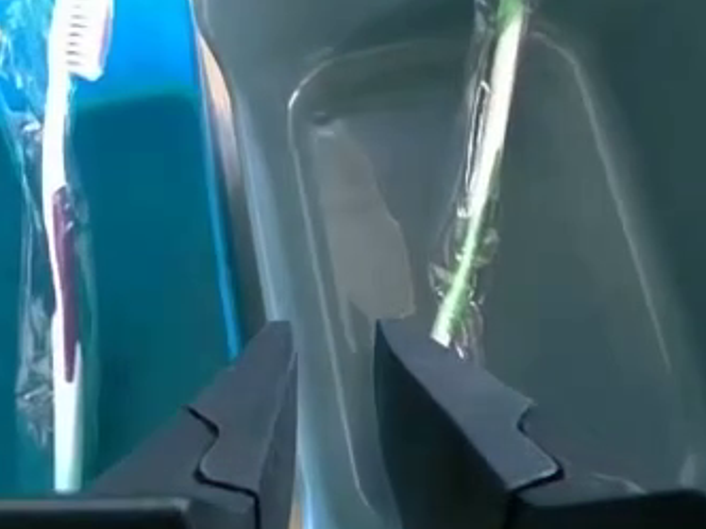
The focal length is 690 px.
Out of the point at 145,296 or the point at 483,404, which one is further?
the point at 145,296

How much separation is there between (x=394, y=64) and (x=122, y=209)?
0.378ft

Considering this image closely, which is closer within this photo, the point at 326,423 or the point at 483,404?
the point at 483,404

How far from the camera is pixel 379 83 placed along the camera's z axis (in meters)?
0.26

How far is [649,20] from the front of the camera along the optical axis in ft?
0.72

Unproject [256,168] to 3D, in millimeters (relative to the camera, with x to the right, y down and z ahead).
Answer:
(-30, -30, 210)

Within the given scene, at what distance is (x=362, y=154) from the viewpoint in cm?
25.0

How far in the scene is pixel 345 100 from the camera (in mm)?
254

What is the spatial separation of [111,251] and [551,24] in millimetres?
180

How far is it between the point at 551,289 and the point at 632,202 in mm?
41

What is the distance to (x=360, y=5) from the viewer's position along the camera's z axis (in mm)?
230

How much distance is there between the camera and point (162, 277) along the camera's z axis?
0.796 ft

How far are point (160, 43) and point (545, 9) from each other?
0.14m

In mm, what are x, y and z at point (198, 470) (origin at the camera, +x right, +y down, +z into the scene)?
(-14, 18, 61)

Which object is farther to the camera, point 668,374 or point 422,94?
point 422,94

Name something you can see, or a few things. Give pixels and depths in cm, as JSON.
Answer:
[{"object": "green toothbrush", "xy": [479, 141], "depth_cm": 22.5}, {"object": "grey bin", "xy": [545, 207], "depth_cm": 24.3}, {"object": "white toothbrush", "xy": [56, 154], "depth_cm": 19.9}]

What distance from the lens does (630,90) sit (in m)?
0.24

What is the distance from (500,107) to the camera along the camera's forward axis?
0.22 metres
